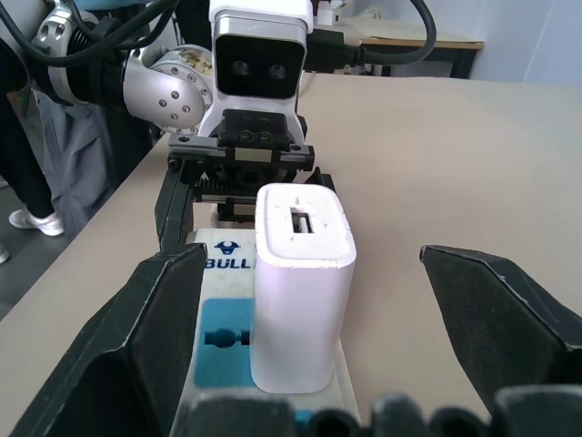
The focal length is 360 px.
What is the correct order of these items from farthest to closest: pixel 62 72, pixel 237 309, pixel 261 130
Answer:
pixel 62 72 → pixel 261 130 → pixel 237 309

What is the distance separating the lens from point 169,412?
2.80 inches

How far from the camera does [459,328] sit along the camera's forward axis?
8.4cm

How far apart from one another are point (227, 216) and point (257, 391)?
117mm

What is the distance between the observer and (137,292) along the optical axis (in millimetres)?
67

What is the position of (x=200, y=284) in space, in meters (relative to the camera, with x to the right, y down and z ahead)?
(-0.024, 0.019, 0.102)

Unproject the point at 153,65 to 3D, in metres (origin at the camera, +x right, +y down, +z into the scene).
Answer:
(-0.100, -0.116, 0.270)

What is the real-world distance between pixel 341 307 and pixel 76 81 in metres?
0.271

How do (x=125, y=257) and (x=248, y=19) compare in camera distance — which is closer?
(x=248, y=19)

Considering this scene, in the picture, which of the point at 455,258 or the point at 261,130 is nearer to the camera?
the point at 455,258

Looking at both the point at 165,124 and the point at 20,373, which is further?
the point at 165,124

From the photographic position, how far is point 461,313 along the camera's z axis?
0.273 feet

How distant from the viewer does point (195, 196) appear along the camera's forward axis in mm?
186

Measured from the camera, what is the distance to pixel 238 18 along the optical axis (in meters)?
0.150

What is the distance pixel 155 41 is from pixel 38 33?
0.253 ft

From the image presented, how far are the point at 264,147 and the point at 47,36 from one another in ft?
0.622

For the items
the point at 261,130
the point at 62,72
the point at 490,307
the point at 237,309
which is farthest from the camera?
the point at 62,72

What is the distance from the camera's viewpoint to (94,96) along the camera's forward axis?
274 mm

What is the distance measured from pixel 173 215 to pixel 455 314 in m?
0.118

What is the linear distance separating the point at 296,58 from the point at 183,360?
13.6 centimetres

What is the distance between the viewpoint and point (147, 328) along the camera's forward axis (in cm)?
6.3

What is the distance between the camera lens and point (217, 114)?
199 millimetres

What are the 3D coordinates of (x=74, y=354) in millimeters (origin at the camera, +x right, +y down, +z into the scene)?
(-34, 22, 57)
